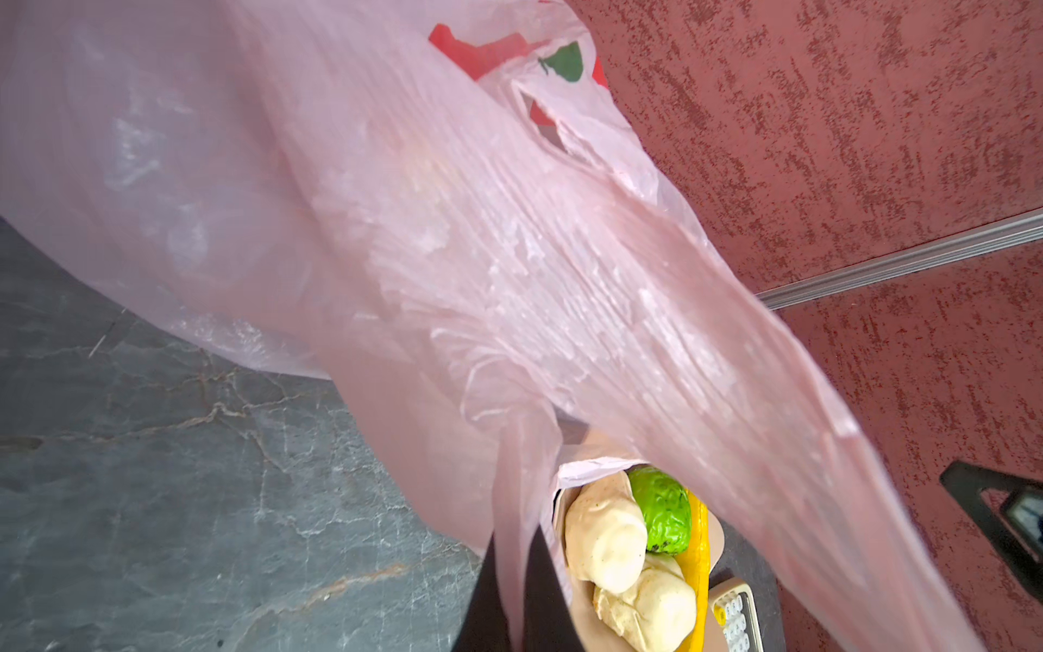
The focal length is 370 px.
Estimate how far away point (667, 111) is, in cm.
52.2
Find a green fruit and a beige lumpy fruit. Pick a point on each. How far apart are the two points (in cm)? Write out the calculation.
Green fruit: at (660, 496), depth ≈ 32.5 cm
Beige lumpy fruit: at (606, 535), depth ≈ 27.5 cm
Gap in the image plane ≈ 6.1 cm
Depth gap = 32.5 - 27.5 = 5.0 cm
Distance = √(gap in the image plane² + depth gap²) = √(6.1² + 5.0²) = 7.9 cm
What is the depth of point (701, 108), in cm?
51.3
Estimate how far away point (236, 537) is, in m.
0.178
